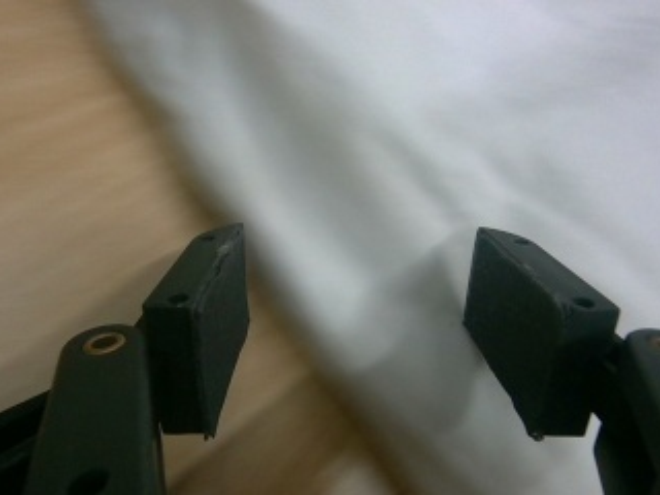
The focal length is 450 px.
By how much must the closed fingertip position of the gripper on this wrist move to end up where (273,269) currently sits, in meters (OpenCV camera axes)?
(-0.022, -0.002, 0.011)

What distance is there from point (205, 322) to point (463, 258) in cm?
8.3

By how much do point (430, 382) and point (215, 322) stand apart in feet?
0.23

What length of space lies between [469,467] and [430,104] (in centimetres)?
11.8

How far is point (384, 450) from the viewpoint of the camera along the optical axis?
0.399 ft

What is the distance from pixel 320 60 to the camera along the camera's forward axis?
15.4 centimetres

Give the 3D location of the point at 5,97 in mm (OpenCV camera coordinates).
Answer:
(-102, -47, 136)

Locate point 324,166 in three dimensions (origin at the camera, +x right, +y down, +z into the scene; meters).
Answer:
(-0.002, -0.026, 0.144)

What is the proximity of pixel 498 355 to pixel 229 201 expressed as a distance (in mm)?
87

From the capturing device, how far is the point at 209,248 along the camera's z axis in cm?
8.8

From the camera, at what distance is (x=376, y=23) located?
17.3 cm

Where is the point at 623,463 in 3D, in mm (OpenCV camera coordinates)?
(44, 32, 67)

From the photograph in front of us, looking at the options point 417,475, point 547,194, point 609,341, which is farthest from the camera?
point 547,194

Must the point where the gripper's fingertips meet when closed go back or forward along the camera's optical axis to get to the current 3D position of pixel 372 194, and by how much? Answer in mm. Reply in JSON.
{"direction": "forward", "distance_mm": 28}

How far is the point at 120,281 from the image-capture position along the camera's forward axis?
12.3cm

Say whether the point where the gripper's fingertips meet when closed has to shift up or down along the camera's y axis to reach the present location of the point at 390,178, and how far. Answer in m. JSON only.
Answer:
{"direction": "up", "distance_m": 0.030}

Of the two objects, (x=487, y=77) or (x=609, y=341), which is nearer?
(x=609, y=341)

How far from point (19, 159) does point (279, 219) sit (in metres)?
0.08

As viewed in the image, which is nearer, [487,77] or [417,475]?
[417,475]

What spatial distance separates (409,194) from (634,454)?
9.3cm

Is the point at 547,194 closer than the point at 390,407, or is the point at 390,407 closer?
the point at 390,407

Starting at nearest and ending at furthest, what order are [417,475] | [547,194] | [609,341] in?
1. [609,341]
2. [417,475]
3. [547,194]

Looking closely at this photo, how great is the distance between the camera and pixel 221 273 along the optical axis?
3.24 inches

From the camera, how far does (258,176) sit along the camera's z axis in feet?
0.46

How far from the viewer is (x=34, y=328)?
111 mm

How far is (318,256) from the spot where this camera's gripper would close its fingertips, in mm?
23

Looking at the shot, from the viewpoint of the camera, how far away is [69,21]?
6.11 inches
